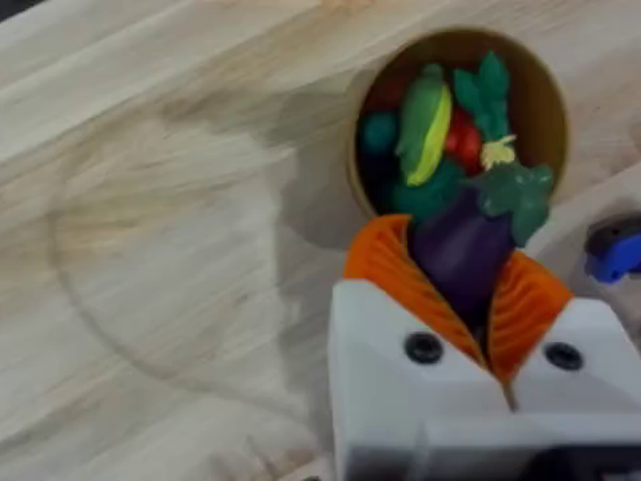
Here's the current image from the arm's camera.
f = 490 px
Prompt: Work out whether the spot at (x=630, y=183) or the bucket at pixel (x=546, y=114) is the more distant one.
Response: the spot at (x=630, y=183)

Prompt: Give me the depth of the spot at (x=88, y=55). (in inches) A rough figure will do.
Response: 15 inches

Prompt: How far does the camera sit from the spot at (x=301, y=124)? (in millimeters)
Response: 396 millimeters

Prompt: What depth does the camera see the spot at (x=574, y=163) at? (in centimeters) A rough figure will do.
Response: 42 centimeters

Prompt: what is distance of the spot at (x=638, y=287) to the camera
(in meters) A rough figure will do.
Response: 0.42 meters

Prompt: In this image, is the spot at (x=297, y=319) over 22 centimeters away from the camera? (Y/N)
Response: Y

